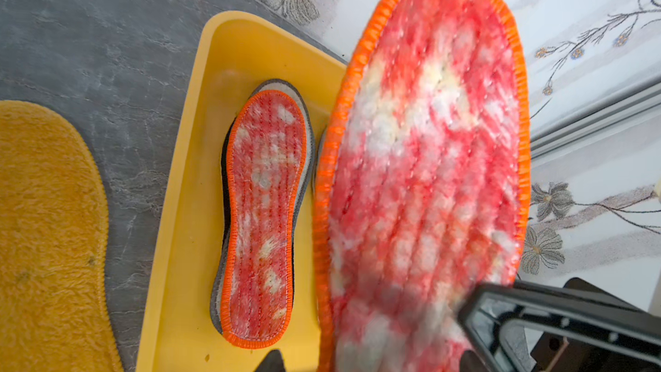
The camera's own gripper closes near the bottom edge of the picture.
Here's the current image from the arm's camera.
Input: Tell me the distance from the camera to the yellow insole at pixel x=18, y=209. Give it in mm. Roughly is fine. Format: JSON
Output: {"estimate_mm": 198}
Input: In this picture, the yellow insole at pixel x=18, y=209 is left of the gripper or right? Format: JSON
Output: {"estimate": "left"}
